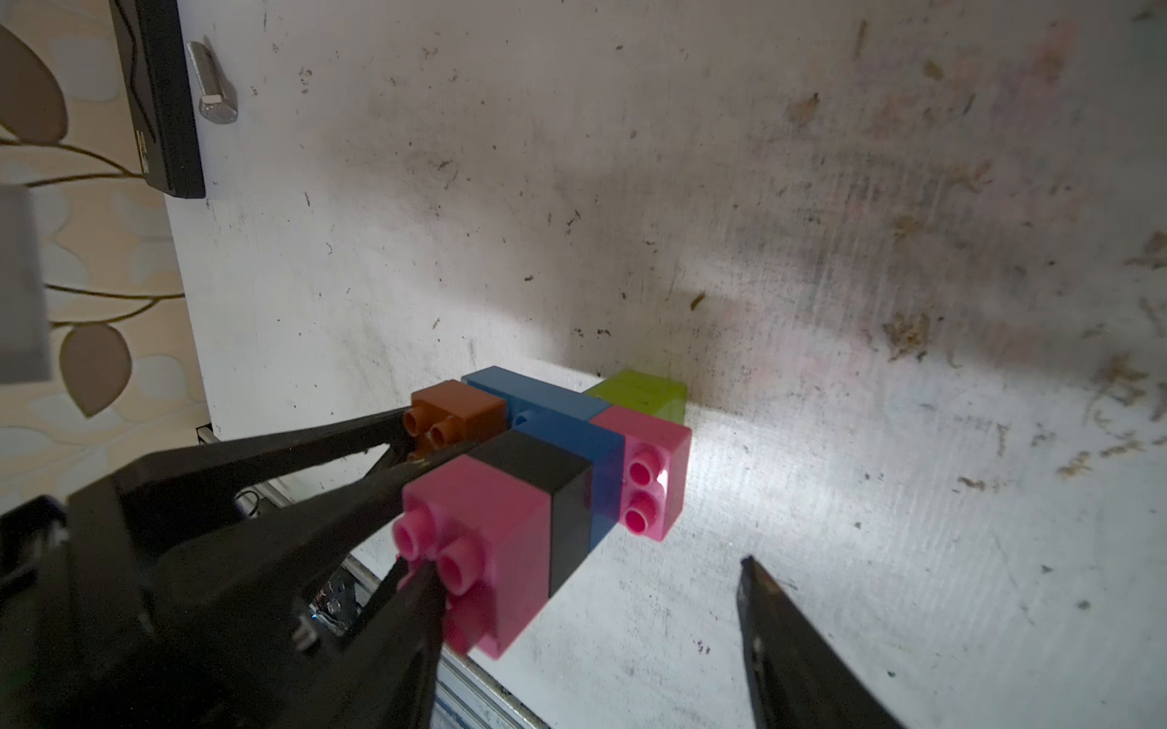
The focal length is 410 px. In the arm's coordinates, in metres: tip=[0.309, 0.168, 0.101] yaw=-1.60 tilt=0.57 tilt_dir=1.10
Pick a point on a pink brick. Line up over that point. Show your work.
Pink brick: at (485, 542)
Where the gripper would land: (664, 495)
Gap right in the image ≈ -0.020 m
Gap up in the image ≈ 0.011 m, ignoring height (the point only appears below the landing spot because of the viewpoint)
Image right, in the arm's axes = (cos(yaw), sin(yaw)) = (cos(-1.60), sin(-1.60)) = (-0.029, -1.000)
Image up, in the arm's axes = (-sin(yaw), cos(yaw)) = (1.000, -0.029)
Move = gap right × image right + gap up × image up = -0.020 × (-0.029, -1.000) + 0.011 × (1.000, -0.029) = (0.012, 0.020) m
Target = tip + move = (0.309, 0.168) + (0.012, 0.020) = (0.321, 0.188) m
Distance to move = √(0.012² + 0.020²) = 0.023 m
Already lined up (within 0.02 m)? 0.023 ≥ 0.02, so no
